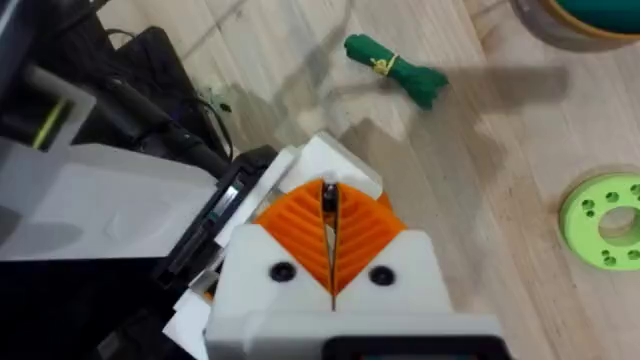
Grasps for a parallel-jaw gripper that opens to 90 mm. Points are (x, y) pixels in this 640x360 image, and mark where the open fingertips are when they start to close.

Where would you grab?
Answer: [[381, 88], [409, 48]]

